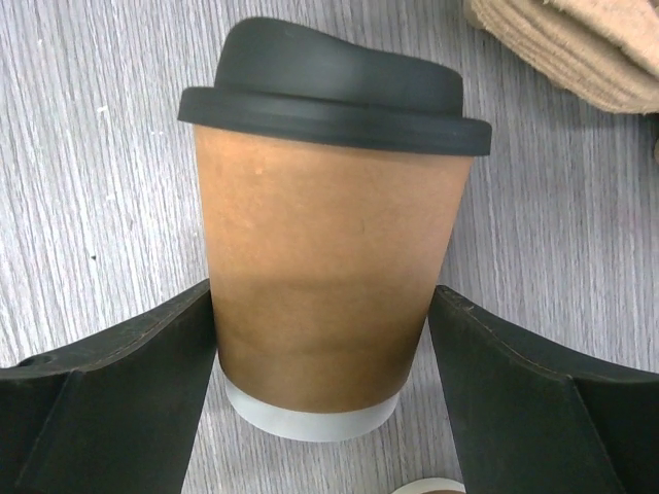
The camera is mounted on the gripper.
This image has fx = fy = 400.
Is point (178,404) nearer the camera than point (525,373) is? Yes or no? no
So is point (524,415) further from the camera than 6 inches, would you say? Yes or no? no
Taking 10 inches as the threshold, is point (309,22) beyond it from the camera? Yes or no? no
